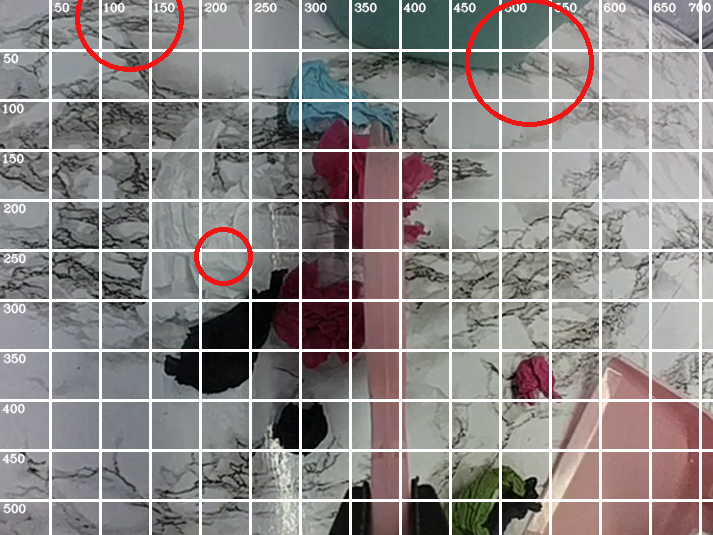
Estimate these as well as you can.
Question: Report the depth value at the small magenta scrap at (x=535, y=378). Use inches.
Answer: approximately 10.6 inches

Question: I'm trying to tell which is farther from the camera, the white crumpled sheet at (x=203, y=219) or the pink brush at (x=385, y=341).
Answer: the white crumpled sheet

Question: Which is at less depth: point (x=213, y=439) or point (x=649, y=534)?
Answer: point (x=213, y=439)

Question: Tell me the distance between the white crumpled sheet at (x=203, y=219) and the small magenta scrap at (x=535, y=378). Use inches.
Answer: approximately 8.7 inches

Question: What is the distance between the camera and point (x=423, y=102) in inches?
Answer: approximately 12.3 inches

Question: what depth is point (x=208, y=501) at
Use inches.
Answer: approximately 8.1 inches

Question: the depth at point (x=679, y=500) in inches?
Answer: approximately 10.6 inches

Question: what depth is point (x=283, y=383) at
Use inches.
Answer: approximately 9.2 inches

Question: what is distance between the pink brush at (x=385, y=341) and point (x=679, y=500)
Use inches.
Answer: approximately 13.5 inches

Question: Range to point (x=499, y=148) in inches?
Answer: approximately 12.8 inches

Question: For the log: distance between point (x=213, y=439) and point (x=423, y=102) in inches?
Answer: approximately 10.1 inches

